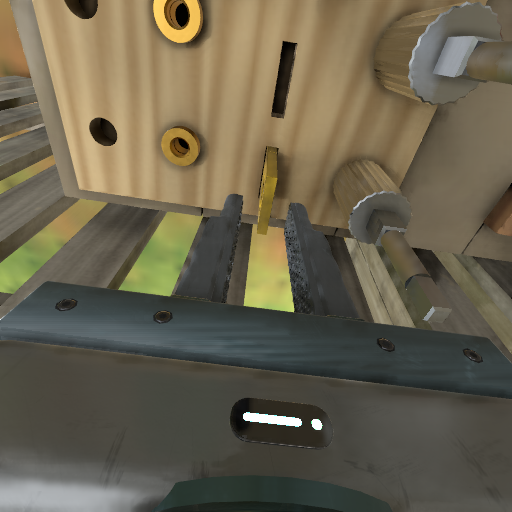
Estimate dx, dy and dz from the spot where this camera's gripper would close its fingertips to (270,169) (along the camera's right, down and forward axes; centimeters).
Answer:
(0.5, -3.4, 0.4)

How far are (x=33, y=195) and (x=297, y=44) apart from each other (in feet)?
1.228

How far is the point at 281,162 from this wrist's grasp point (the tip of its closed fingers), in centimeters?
7.9

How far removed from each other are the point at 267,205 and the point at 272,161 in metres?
0.040

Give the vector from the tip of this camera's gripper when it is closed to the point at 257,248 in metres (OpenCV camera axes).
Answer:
(0.001, -0.005, 1.128)

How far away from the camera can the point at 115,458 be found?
4.4 centimetres

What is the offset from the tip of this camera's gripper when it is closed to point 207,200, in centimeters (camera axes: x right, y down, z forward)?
(-5.5, -2.6, 8.0)

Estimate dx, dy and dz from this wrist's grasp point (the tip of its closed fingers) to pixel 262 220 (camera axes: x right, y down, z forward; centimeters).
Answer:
(-0.1, 0.3, 1.3)

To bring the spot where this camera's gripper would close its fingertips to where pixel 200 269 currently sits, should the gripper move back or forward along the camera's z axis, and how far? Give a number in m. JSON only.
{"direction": "back", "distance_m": 0.094}

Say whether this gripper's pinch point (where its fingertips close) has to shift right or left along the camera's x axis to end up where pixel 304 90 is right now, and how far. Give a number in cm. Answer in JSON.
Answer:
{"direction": "right", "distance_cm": 3.2}

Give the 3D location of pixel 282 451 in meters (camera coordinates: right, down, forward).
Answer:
(0.004, 0.033, 0.048)

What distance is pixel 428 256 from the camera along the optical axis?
0.394 m

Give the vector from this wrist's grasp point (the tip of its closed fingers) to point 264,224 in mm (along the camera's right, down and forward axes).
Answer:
(1, 6, 15)

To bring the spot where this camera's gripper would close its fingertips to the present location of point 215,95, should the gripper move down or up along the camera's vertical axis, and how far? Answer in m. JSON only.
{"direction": "up", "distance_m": 0.100}

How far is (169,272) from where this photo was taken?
1451mm

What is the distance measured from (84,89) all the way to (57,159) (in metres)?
0.096

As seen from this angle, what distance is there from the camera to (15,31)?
0.886 metres

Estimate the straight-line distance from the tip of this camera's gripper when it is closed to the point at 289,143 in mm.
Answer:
84

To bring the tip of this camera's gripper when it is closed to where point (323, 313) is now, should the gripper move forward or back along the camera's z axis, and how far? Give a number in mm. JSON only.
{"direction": "back", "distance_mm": 106}

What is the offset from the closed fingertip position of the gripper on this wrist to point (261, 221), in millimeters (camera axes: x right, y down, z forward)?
(-2, 4, 14)
